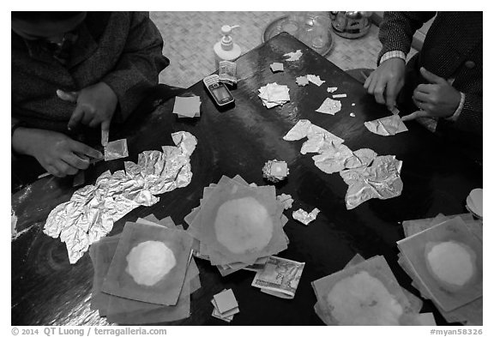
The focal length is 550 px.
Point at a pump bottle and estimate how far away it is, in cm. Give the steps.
Pixel: (226, 46)
Opposite edges: (217, 69), (230, 26)
Size in the image = √((230 - 217)² + (69 - 26)²) = 45 px
True size ≈ 14.1 cm
Depth = focal length · true size / size in the image = 550 · 14.1 / 45 = 172.3 cm
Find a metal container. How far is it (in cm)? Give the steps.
Pixel: (351, 23)
Opposite edges: (331, 23), (370, 24)
Size in the image = √((370 - 331)² + (24 - 23)²) = 39 px
True size ≈ 15.7 cm
Depth = focal length · true size / size in the image = 550 · 15.7 / 39 = 221.4 cm
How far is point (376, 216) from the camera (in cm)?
126.5
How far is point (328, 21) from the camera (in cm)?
230.4
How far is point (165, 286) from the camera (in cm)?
118.2
